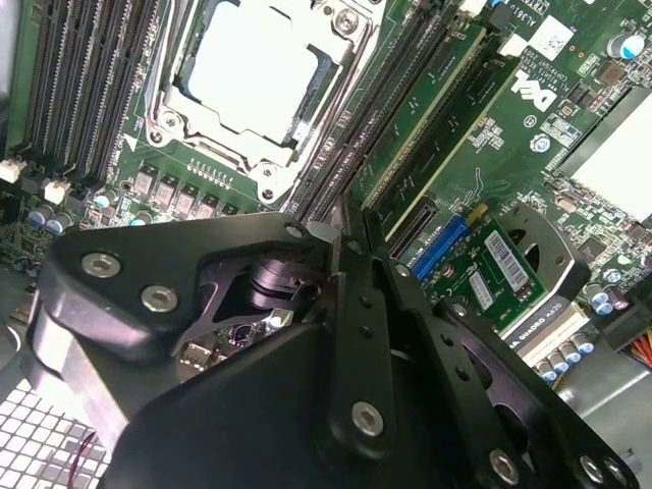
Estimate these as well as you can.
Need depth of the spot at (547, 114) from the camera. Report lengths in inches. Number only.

6.6

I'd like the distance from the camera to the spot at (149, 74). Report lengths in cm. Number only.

16.7

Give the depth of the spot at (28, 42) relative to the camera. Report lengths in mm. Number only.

162

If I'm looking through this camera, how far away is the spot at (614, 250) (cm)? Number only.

20.2

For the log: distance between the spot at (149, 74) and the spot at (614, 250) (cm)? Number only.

23.4

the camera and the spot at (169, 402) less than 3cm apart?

No.

